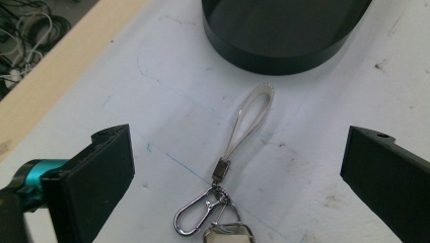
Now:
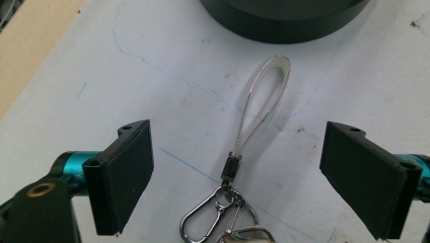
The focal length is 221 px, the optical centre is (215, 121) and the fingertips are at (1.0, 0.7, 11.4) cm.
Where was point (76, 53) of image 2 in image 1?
[105, 72]
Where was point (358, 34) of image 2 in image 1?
[333, 71]
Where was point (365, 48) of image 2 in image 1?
[338, 82]
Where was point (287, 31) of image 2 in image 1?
[273, 65]
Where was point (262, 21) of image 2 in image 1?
[253, 56]
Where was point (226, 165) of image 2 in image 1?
[217, 167]
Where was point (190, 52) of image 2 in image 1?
[196, 77]
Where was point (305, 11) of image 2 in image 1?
[288, 50]
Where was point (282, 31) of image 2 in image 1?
[269, 65]
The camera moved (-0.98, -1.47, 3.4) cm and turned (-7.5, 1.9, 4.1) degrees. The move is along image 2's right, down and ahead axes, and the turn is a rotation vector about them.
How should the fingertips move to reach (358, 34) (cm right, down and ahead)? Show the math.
Same point in image 1: (333, 71)
Lens distortion: small
Corrected for the turn = (333, 71) rotated by (7.5, -1.9, -4.1) degrees = (323, 32)
Shift in x = 323 - 358 = -35 px
Pixels from centre = 323 - 215 = 108 px
Depth = (focal length × move right - pixels from centre × move ahead) / shift = (221 × (-0.98) - 108 × 3.4) / (-35) = (-216.58 - 367.2) / (-35) = -583.78 / (-35) = 16.7 cm
Right of the camera ≈ 11.0 cm
Down from the camera ≈ -6.6 cm
Offset = (right, down, depth) - fingertips = (11.0, -6.6, 16.7) - (1.0, 0.7, 11.4) = (10.0, -7.3, 5.3) cm
Between the fingers? no
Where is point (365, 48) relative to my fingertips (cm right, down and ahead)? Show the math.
Same point in image 1: (338, 82)
Lens distortion: small
Corrected for the turn = (338, 82) rotated by (7.5, -1.9, -4.1) degrees = (328, 44)
Shift in x = 328 - 365 = -37 px
Pixels from centre = 328 - 215 = 113 px
Depth = (focal length × move right - pixels from centre × move ahead) / shift = (221 × (-0.98) - 113 × 3.4) / (-37) = (-216.58 - 384.2) / (-37) = -600.78 / (-37) = 16.2 cm
Right of the camera ≈ 11.2 cm
Down from the camera ≈ -5.5 cm
Offset = (right, down, depth) - fingertips = (11.2, -5.5, 16.2) - (1.0, 0.7, 11.4) = (10.2, -6.2, 4.8) cm
Between the fingers? no
